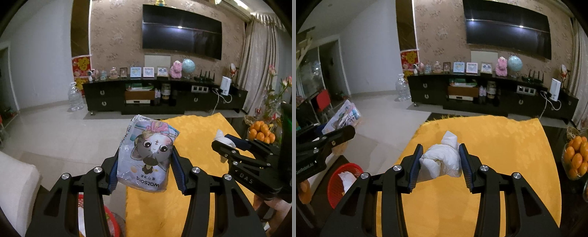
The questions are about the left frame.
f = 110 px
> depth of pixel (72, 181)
0.06 m.
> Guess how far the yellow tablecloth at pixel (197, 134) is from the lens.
0.48 m.
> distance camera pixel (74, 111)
1.46 m.
